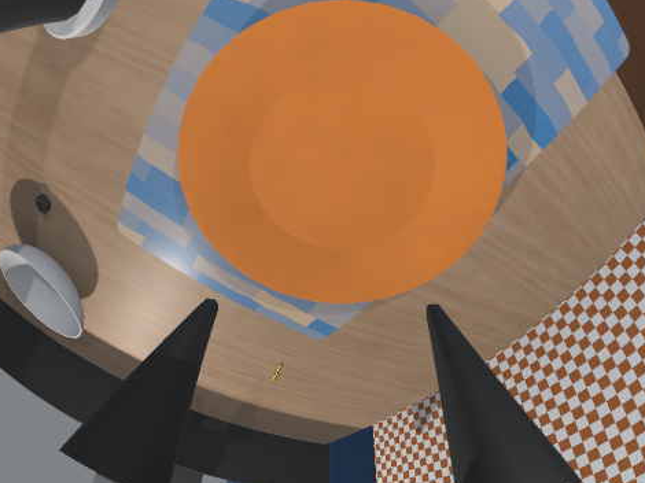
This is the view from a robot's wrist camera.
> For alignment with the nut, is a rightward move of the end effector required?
No.
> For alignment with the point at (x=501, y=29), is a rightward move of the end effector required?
Yes.
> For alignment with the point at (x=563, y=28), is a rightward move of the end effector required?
Yes.
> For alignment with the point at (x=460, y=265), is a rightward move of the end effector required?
Yes.
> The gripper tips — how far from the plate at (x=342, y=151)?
About 131 mm.
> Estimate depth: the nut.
About 210 mm.
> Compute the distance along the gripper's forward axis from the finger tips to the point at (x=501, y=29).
About 133 mm.
